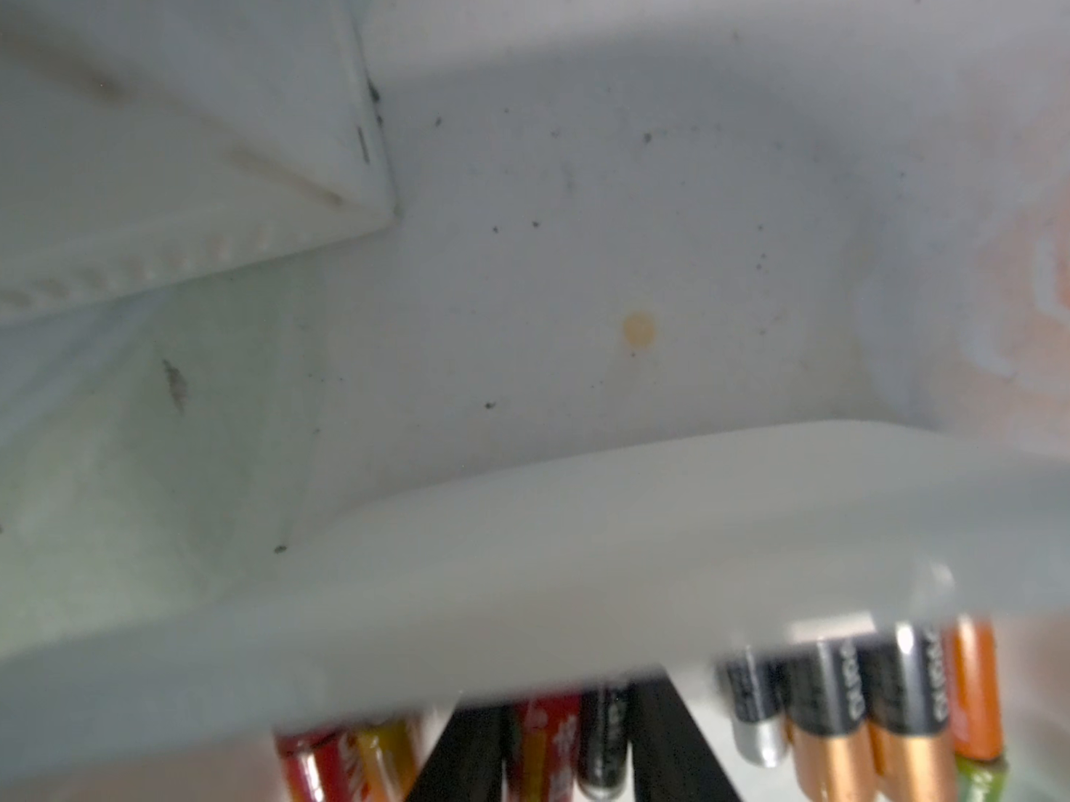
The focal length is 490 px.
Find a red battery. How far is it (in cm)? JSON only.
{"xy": [547, 715], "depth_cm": 8.0}
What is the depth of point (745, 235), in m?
0.08
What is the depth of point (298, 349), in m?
0.08
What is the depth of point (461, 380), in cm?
8.5
